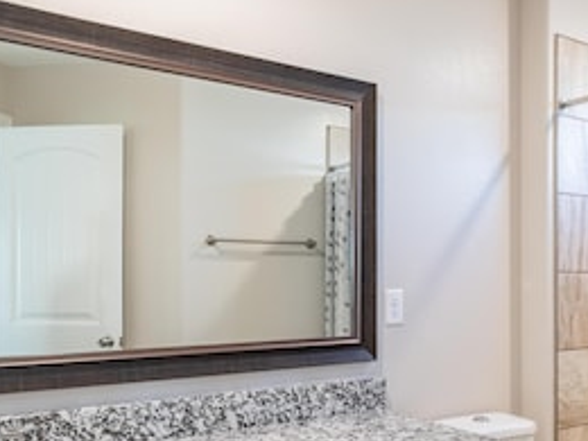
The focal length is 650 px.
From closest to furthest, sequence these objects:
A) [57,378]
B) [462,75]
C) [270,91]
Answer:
[57,378] < [270,91] < [462,75]

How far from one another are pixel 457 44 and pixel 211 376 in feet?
4.80

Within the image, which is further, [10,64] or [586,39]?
[586,39]

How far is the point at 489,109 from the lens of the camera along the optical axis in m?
2.43

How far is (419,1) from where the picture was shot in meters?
2.29

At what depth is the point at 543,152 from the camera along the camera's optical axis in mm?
2392

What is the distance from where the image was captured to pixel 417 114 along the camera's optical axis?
2.25 meters

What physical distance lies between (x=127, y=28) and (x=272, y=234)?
2.23 feet

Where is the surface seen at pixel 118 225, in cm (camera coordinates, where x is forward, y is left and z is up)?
(177, 45, -2)

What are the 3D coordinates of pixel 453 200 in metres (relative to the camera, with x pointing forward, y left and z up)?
(2.32, -0.59, 0.07)

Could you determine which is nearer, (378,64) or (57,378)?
(57,378)

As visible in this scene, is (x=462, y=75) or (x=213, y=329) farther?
(x=462, y=75)

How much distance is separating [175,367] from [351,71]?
107 cm

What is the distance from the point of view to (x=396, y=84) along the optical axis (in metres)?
2.22

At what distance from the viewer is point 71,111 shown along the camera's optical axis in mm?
1727

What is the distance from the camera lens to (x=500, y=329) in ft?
7.87

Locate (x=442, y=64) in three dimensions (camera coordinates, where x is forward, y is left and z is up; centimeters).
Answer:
(233, -54, 56)

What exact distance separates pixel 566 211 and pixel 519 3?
0.84 m

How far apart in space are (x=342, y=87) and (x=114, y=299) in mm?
944

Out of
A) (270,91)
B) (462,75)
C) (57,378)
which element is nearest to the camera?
(57,378)

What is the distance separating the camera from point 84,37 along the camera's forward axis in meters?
1.73

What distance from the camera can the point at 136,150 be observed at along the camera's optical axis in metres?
1.81

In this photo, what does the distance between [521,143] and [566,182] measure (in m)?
0.23
